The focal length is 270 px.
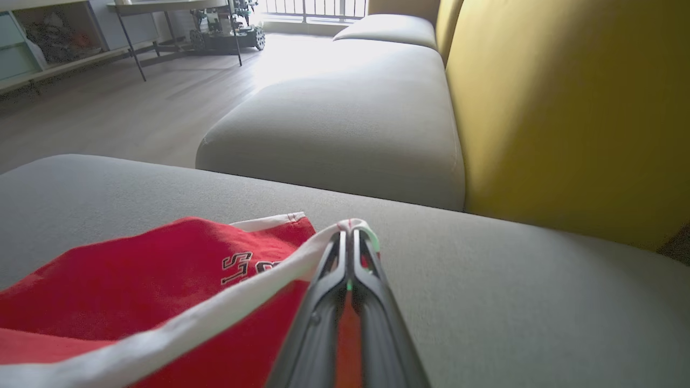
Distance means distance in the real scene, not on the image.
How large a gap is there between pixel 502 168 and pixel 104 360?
45.8 cm

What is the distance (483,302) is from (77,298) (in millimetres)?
315

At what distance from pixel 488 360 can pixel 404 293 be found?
0.08 m

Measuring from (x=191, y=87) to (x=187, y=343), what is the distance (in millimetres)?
2009

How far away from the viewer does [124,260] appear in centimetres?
19.1

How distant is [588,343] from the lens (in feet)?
0.69

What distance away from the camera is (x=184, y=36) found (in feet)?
8.12

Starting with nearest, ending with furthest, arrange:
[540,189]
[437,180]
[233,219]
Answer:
[233,219] → [540,189] → [437,180]

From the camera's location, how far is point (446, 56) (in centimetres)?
117.8

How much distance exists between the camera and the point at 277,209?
1.081ft

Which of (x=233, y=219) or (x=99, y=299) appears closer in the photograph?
(x=99, y=299)

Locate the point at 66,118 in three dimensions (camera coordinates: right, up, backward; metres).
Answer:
(-1.538, 0.412, -1.403)

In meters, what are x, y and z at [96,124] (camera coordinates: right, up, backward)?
(-1.301, 0.359, -1.348)

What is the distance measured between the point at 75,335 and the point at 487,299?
0.31m

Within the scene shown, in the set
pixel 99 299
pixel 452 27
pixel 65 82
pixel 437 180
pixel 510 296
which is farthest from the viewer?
pixel 65 82

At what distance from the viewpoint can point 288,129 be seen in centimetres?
53.8

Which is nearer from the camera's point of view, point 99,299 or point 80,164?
point 99,299

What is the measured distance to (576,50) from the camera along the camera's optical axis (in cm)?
28.0

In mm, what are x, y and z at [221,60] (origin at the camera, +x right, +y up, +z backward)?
(-1043, 1129, -2238)

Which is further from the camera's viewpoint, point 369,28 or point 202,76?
point 202,76

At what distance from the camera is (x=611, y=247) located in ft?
0.98

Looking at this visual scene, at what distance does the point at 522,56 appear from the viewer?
37.0cm

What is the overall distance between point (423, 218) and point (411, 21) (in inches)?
73.46
